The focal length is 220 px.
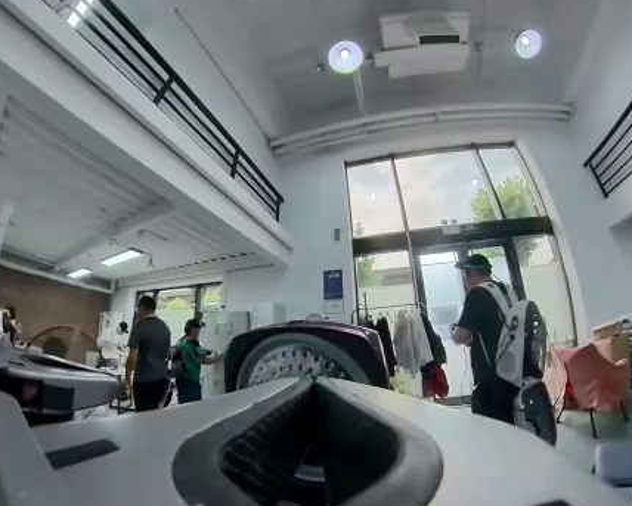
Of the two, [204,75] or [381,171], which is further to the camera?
[381,171]

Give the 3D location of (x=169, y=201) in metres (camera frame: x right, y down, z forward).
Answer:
(-1.571, -0.576, 2.134)

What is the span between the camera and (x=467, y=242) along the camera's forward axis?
3.102m

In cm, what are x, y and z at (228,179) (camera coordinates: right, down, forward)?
(-91.3, -78.0, 220.6)

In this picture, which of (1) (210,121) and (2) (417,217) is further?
(2) (417,217)

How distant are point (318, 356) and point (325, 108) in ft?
17.012

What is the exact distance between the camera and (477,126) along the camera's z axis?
342.9cm

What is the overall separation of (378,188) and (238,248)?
2682mm

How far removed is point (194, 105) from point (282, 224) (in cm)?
230.7

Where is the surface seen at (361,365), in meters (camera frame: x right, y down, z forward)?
(0.056, 0.138, 0.252)

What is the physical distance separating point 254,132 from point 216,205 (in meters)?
2.274

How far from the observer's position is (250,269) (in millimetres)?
3840

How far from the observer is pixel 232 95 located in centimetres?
308.3

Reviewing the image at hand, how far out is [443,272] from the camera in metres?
3.117

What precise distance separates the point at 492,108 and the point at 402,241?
119.11 inches

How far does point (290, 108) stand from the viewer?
14.053ft

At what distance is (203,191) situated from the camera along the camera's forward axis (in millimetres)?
1952

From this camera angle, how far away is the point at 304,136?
12.985ft

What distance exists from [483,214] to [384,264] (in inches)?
75.02

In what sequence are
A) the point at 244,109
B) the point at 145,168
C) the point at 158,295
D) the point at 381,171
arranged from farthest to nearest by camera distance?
the point at 158,295 → the point at 381,171 → the point at 244,109 → the point at 145,168

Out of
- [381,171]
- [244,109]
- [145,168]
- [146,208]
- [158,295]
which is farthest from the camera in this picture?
[158,295]

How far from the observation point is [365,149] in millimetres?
4019

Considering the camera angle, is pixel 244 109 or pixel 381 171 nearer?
pixel 244 109
